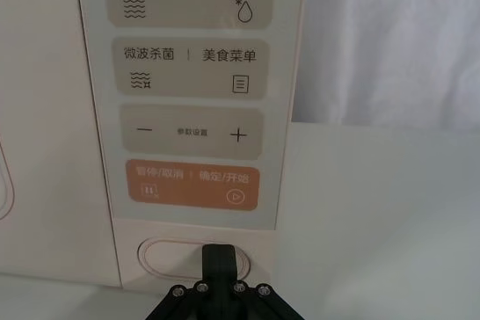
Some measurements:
Q1. Could you estimate how far the large plain cream pill-shaped button at (172,255) is from the camera? Report lengths in millimetres. Roughly is fine.
A1. That's 176 mm.

Q2. Estimate the distance between the camera and the orange rectangular key at (192,183). Report lengths in millimetres. Roughly is fine.
A2. It's roughly 154 mm from the lens.

Q3. Whats the length of the orange rectangular key at (192,183)
Report lengths in millimetres. Roughly is fine.
A3. My estimate is 60 mm.

